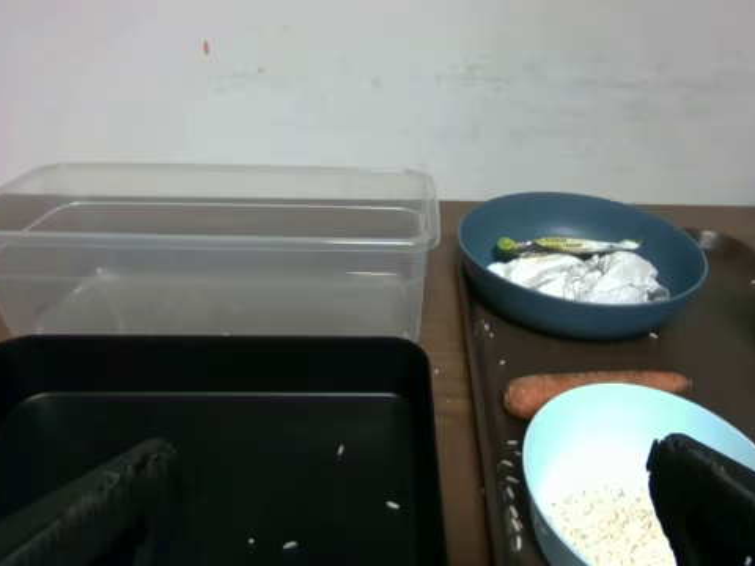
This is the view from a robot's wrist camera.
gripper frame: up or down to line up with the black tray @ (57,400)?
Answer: down
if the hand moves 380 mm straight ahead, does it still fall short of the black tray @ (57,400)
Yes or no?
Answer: No.
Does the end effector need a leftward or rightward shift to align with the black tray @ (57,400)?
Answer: left
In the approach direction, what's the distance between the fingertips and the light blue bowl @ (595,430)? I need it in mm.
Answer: 136
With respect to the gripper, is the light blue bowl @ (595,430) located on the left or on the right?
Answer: right
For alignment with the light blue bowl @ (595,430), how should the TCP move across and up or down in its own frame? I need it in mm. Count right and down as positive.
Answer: (96, 115)
